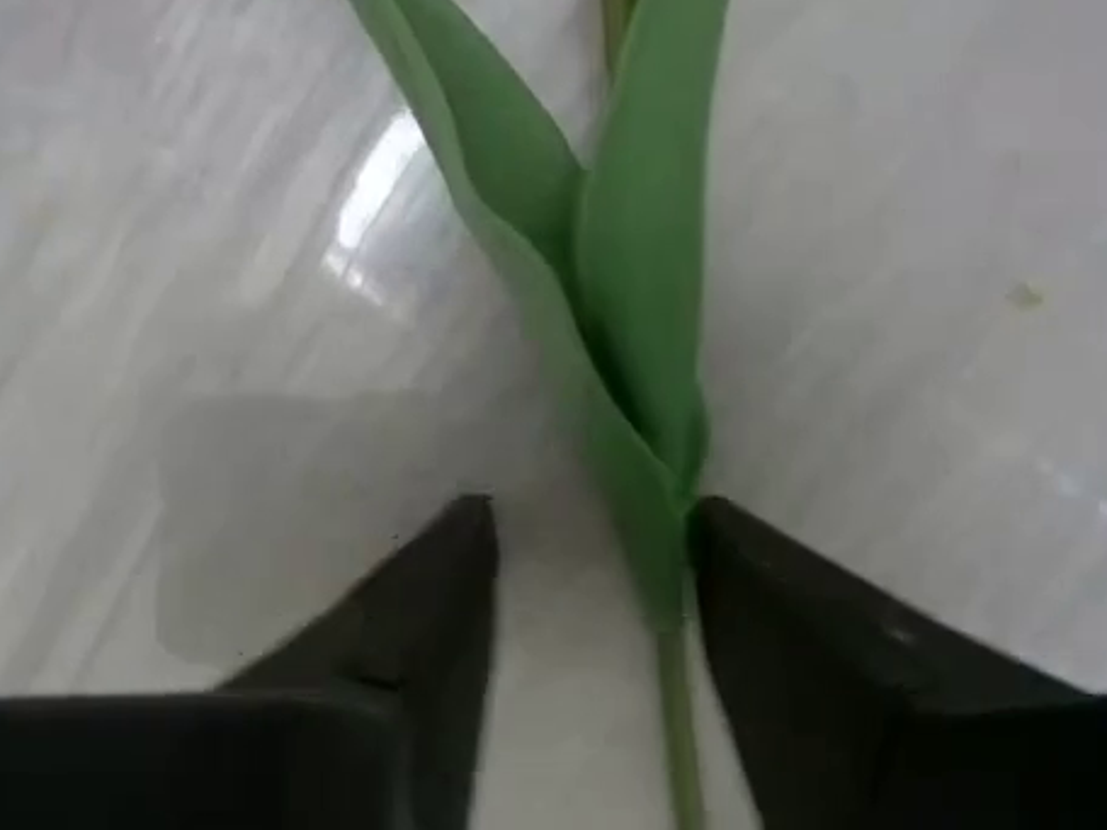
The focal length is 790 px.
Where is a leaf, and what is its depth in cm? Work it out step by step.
Location: (642, 202)
Edge pixels: (579, 217), (703, 224)
Apparent span = sqrt((703 - 579)^2 + (224 - 217)^2) = 124 px
Actual span ≈ 1.6 cm
Depth = focal length * actual span / apparent span = 790 * 1.6 / 124 = 10.2 cm
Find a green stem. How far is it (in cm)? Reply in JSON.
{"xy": [668, 639], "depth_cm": 10.4}
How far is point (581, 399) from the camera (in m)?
0.099
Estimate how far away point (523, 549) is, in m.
0.104
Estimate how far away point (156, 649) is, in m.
0.109
